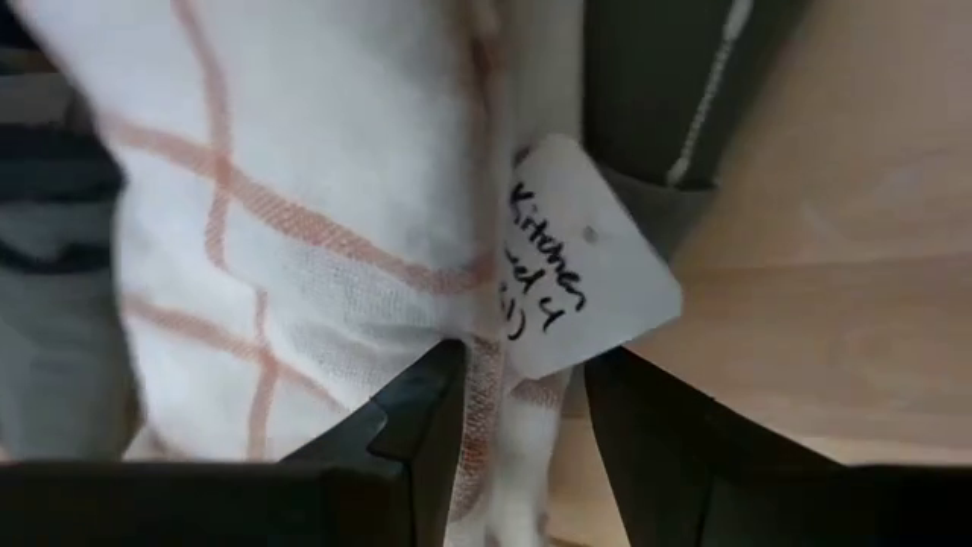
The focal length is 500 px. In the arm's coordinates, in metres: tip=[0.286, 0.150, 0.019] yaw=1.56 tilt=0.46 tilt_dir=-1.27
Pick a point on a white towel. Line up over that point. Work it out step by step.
White towel: at (489, 386)
Spot straight below the gripper: (532, 360)
Offset right in the picture ≈ -0.008 m
Offset up in the picture ≈ -0.006 m
Picture right, in the arm's axes = (cos(yaw), sin(yaw)) = (cos(1.56), sin(1.56)) = (0.011, 1.000)
Picture up, in the arm's axes = (-sin(yaw), cos(yaw)) = (-1.000, 0.011)
Move = offset right × picture right + offset up × picture up = -0.008 × (0.011, 1.000) + (-0.006) × (-1.000, 0.011) = (0.006, -0.008) m
Target = tip + move = (0.286, 0.150) + (0.006, -0.008) = (0.292, 0.142) m
Length of the move = √(0.006² + (-0.008)²) = 0.010 m
Already lined up (within 0.02 m)? 0.010 < 0.02, so yes
